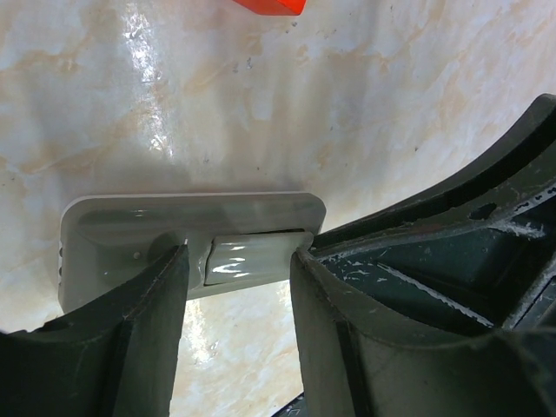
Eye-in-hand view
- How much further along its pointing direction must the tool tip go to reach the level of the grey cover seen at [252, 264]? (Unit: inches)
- approximately 0.4 inches
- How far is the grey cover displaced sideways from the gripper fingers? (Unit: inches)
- right by 0.3 inches
